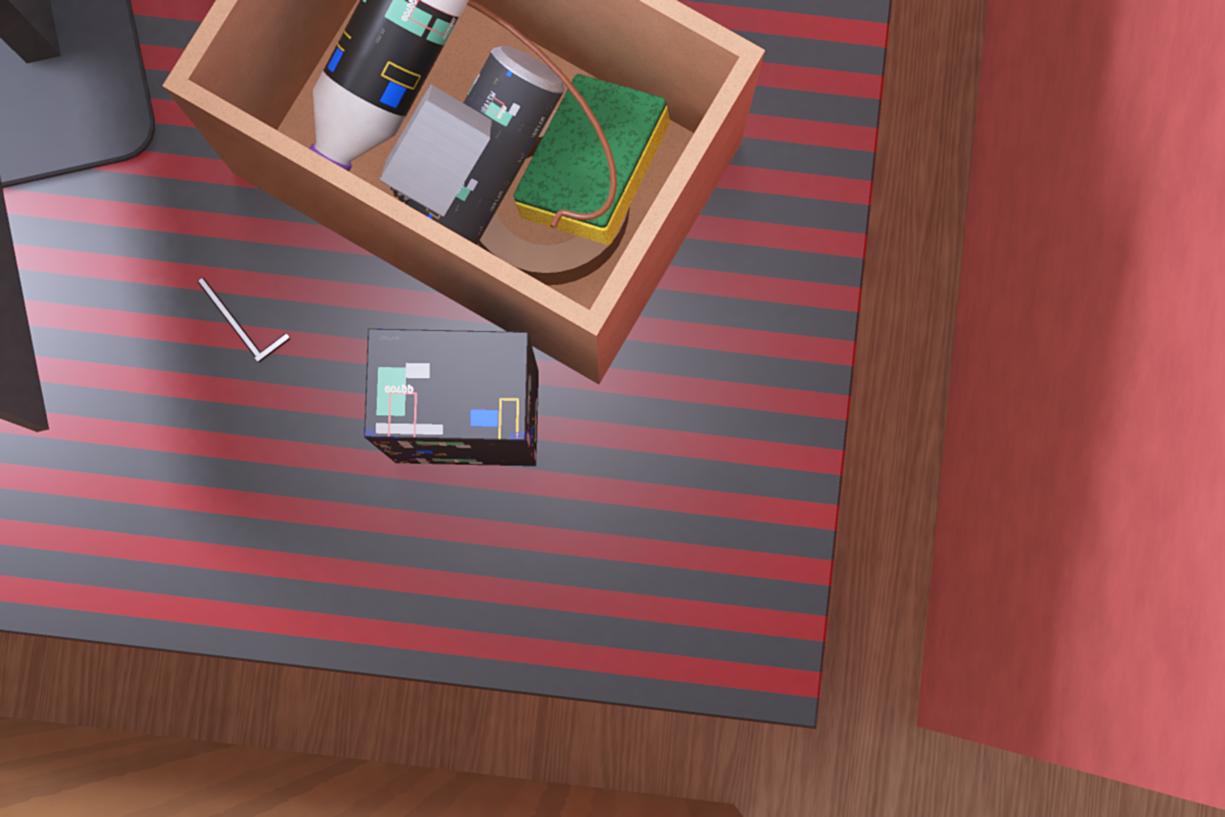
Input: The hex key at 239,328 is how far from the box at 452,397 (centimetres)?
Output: 25 centimeters.
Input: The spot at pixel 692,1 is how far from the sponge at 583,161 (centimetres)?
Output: 19 centimeters.
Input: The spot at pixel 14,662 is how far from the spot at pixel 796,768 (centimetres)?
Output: 89 centimeters.
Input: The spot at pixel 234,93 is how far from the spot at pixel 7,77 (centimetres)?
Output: 22 centimeters.
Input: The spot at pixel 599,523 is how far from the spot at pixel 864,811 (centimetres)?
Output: 96 centimeters.
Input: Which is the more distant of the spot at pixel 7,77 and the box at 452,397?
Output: The spot at pixel 7,77.
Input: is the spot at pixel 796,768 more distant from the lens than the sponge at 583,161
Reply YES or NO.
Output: YES.
